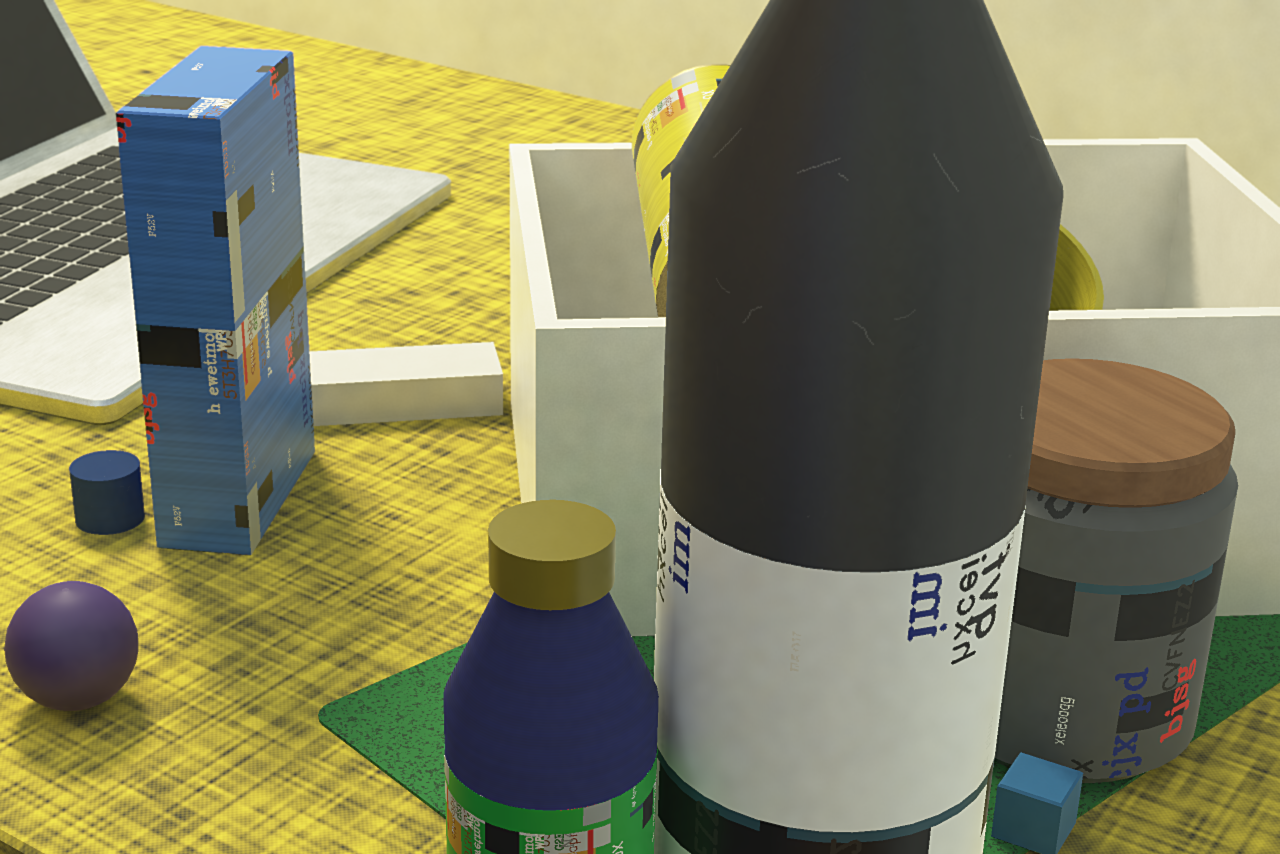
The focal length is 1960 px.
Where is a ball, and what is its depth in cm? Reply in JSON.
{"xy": [71, 646], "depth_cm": 62.8}
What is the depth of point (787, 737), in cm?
45.6
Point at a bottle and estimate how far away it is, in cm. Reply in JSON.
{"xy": [551, 699], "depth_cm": 45.5}
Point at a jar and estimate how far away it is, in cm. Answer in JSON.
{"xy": [1116, 569], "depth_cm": 58.6}
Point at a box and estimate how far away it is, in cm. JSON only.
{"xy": [219, 293], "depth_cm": 70.2}
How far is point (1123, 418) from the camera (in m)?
0.604
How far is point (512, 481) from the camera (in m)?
0.810
